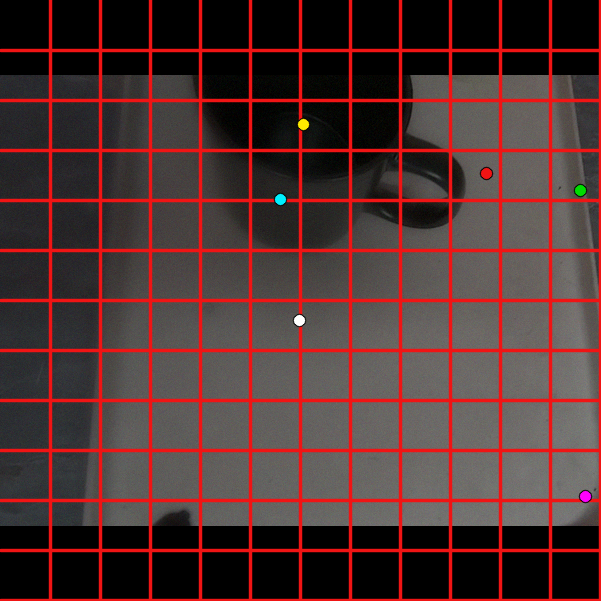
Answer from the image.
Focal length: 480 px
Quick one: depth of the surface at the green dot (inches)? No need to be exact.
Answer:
11 inches
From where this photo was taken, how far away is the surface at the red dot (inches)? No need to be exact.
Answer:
11 inches
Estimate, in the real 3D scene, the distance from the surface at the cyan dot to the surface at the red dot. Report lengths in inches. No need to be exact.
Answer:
6 inches
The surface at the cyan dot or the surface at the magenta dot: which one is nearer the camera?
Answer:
the surface at the cyan dot
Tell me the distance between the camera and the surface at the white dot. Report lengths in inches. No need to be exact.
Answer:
11 inches
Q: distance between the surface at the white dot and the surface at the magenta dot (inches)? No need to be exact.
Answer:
8 inches
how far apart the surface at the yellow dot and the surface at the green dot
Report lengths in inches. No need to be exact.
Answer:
7 inches
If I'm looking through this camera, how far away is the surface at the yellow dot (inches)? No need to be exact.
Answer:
11 inches
